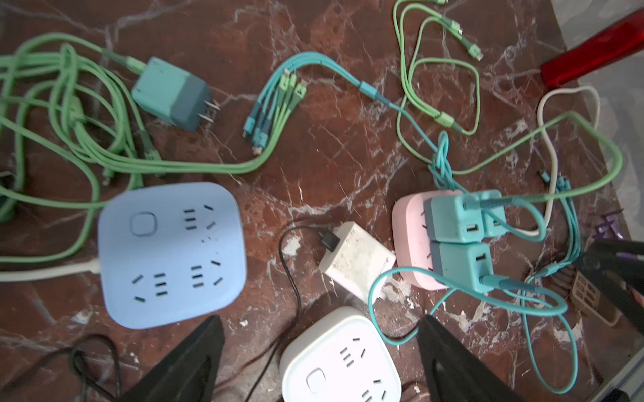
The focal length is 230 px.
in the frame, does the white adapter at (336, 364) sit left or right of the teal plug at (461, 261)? left
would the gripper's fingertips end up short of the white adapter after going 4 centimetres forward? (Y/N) Y
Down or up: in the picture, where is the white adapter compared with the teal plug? down
